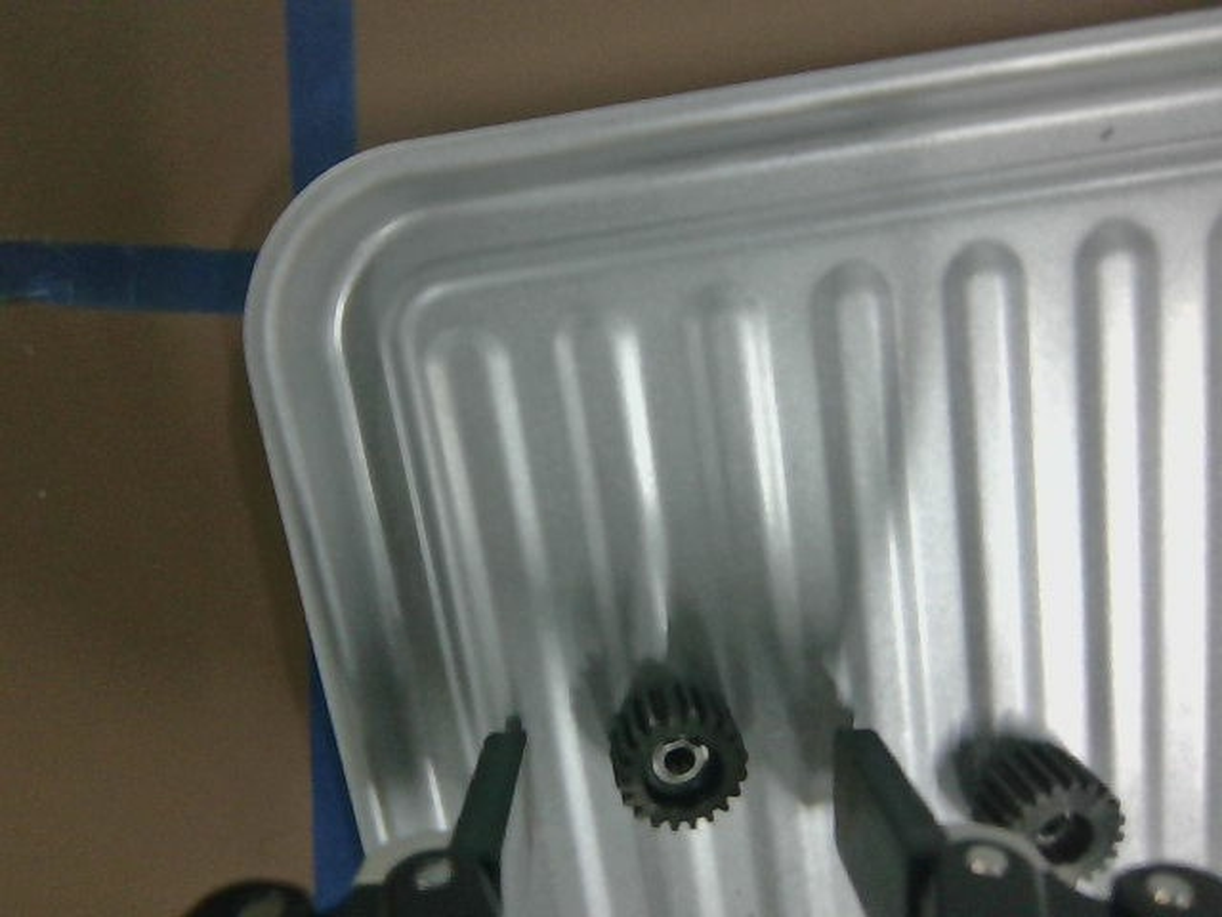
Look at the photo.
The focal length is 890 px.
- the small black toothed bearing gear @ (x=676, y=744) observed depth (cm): 14.7
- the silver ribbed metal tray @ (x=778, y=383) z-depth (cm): 14.2
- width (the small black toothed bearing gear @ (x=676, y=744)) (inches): 0.8
